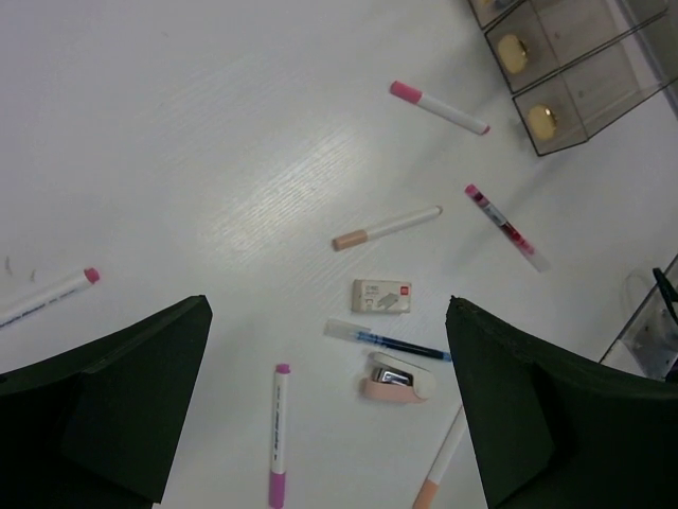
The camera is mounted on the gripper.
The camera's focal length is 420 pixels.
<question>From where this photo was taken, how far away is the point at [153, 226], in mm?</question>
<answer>around 337 mm</answer>
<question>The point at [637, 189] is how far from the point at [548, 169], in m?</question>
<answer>around 0.164 m</answer>
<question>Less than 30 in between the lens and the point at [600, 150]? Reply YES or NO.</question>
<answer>YES</answer>
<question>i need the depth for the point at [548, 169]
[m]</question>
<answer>around 0.502 m</answer>
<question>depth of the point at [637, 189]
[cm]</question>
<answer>around 56.1 cm</answer>
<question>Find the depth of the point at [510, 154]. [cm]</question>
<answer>around 48.0 cm</answer>
